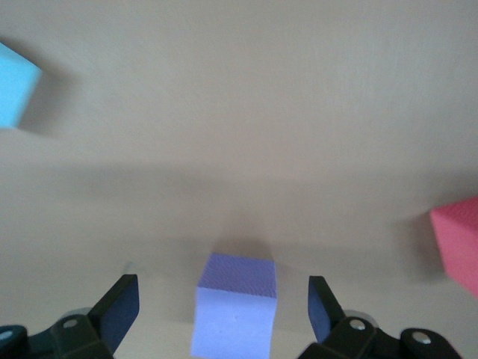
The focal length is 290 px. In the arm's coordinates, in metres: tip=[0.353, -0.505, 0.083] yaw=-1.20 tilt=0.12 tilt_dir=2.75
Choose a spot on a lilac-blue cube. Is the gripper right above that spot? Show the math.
Lilac-blue cube: pixel (235, 304)
Spot straight below the gripper: (238, 234)
Offset right in the image ≈ 0.003 m
Offset up in the image ≈ -0.028 m
Image right, in the arm's axes = (cos(yaw), sin(yaw)) = (cos(-1.20), sin(-1.20)) = (0.362, -0.932)
Image up, in the arm's axes = (-sin(yaw), cos(yaw)) = (0.932, 0.362)
Move = offset right × image right + offset up × image up = 0.003 × (0.362, -0.932) + (-0.028) × (0.932, 0.362) = (-0.025, -0.013) m
Goal = tip + move = (0.353, -0.505) + (-0.025, -0.013) = (0.328, -0.518) m
Distance to move = √((-0.025)² + (-0.013)²) = 0.028 m
Lined up (within 0.02 m)? 0.028 ≥ 0.02, so no
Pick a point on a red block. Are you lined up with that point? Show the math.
Red block: pixel (458, 239)
Spot straight below the gripper: (238, 234)
Offset right in the image ≈ 0.166 m
Offset up in the image ≈ 0.010 m
Image right, in the arm's axes = (cos(yaw), sin(yaw)) = (cos(-1.20), sin(-1.20)) = (0.362, -0.932)
Image up, in the arm's axes = (-sin(yaw), cos(yaw)) = (0.932, 0.362)
Move = offset right × image right + offset up × image up = 0.166 × (0.362, -0.932) + 0.010 × (0.932, 0.362) = (0.069, -0.151) m
Goal = tip + move = (0.353, -0.505) + (0.069, -0.151) = (0.422, -0.656) m
Distance to move = √(0.069² + (-0.151)²) = 0.166 m
Lined up (within 0.02 m)? 0.166 ≥ 0.02, so no
